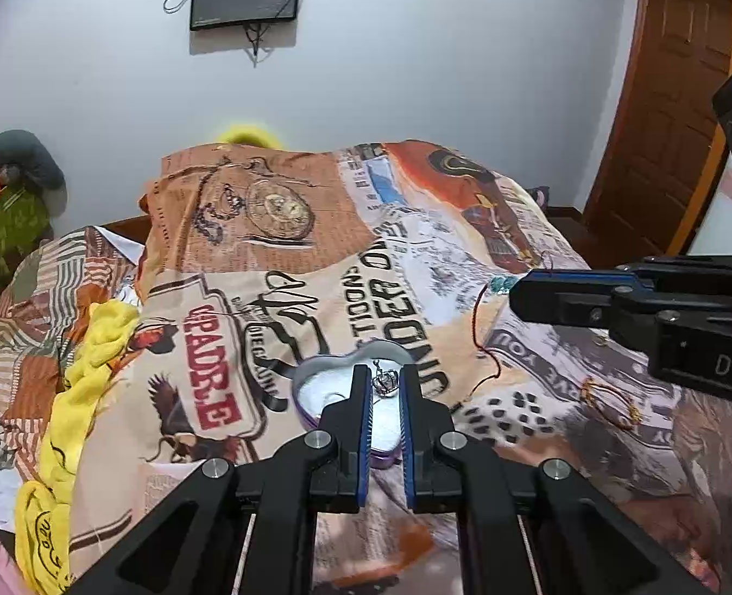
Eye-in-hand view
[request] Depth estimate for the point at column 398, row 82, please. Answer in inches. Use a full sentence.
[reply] Relative to the camera, the point at column 398, row 82 sits at a depth of 47.4 in.
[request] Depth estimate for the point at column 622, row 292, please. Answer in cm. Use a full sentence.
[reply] Seen from the camera, the point at column 622, row 292 lies at a depth of 8.9 cm.
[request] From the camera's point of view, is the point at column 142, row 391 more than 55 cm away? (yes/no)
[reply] No
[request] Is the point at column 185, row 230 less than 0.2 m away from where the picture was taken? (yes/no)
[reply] No
